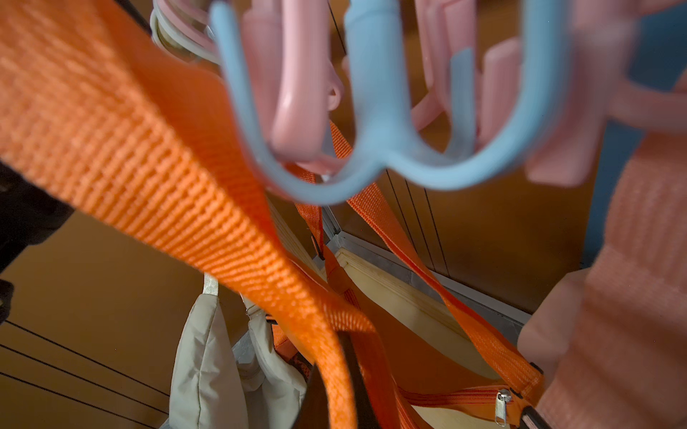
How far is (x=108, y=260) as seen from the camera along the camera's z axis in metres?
0.504

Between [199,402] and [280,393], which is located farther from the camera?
[280,393]

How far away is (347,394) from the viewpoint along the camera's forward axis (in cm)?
6.5

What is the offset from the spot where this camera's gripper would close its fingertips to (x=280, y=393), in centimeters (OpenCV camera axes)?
(-10.7, 28.1, 36.9)

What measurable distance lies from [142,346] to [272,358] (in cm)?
37.4

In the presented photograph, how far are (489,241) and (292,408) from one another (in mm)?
446

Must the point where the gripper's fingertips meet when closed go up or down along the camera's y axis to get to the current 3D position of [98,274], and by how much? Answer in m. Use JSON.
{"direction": "down", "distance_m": 0.074}

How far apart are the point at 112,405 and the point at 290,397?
0.462 m

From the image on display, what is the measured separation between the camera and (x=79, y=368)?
0.512m

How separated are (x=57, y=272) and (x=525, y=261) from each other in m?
0.833

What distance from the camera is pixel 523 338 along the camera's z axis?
318 mm

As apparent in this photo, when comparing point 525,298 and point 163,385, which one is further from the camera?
point 163,385

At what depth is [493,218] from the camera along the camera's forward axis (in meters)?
0.359

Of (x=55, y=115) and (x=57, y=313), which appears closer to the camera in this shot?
(x=55, y=115)

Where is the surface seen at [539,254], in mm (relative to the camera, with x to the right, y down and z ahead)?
(293, 61, 346)

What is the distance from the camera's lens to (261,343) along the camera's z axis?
0.454 meters

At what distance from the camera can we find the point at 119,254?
51.2 centimetres

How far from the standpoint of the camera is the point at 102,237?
1.608 feet

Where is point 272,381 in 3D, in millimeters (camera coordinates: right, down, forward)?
(-126, 315, 473)

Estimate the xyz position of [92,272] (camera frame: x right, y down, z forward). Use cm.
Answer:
(-49.8, 12.1, 49.1)

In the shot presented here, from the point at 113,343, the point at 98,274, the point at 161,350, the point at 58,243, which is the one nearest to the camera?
the point at 58,243

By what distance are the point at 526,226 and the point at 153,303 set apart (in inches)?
29.81

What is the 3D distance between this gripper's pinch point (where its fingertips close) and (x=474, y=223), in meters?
0.374

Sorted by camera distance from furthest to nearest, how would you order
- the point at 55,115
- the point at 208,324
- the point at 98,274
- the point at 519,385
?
the point at 98,274
the point at 208,324
the point at 519,385
the point at 55,115

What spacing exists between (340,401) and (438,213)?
1.374ft

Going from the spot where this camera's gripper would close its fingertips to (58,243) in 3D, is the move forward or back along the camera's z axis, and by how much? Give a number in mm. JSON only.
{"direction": "forward", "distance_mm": 358}

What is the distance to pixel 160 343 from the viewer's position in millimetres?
598
